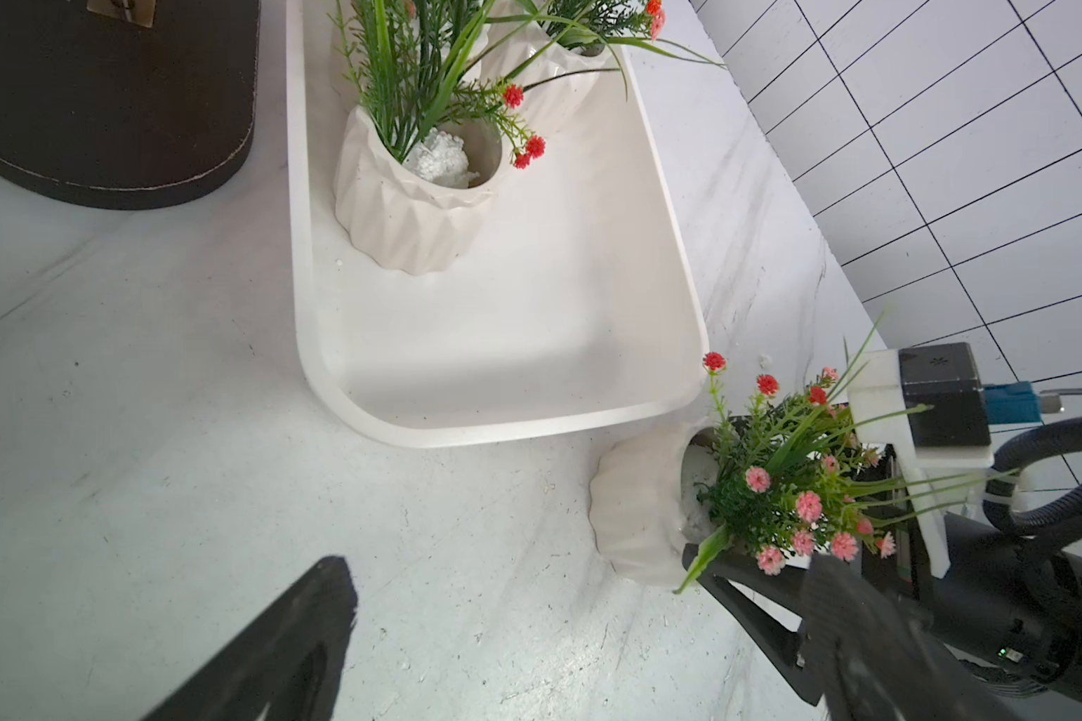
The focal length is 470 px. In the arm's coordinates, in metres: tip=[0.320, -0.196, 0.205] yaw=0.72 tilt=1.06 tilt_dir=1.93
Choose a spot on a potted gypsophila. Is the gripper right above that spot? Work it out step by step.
Potted gypsophila: at (638, 505)
Where the gripper would land: (364, 577)
Error right in the image: about 0.137 m
Error up in the image: about 0.034 m
Image right, in the arm's axes = (cos(yaw), sin(yaw)) = (cos(0.72), sin(0.72)) = (0.752, 0.659)
Image up, in the arm's axes = (-sin(yaw), cos(yaw)) = (-0.659, 0.752)
Move = error right * image right + error up * image up = 0.137 * (0.752, 0.659) + 0.034 * (-0.659, 0.752) = (0.081, 0.116) m
New position = tip + move = (0.320, -0.196) + (0.081, 0.116) = (0.401, -0.080) m
Length of the move = sqrt(0.081^2 + 0.116^2) = 0.141 m
Lined up (within 0.02 m)? 0.141 >= 0.02, so no
